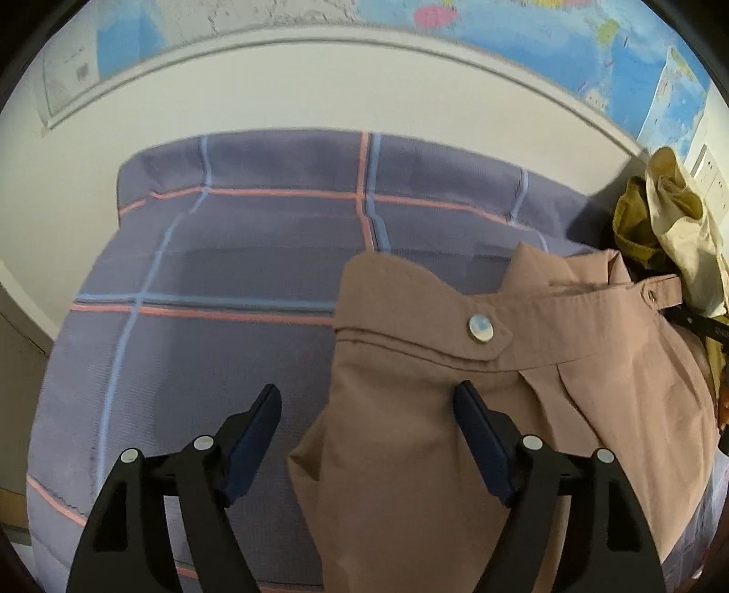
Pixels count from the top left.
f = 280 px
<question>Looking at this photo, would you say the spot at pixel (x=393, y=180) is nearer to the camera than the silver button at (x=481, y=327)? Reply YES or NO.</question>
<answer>NO</answer>
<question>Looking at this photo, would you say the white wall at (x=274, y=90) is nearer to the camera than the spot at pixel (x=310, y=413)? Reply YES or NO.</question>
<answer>NO</answer>
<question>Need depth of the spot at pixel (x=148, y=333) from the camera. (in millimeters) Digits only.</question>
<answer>131</answer>
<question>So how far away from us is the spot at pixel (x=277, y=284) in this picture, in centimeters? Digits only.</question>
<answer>16.3</answer>
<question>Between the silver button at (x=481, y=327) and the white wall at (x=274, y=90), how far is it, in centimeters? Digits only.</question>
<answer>25.4</answer>
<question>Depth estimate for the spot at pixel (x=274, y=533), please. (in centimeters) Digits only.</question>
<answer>9.3</answer>
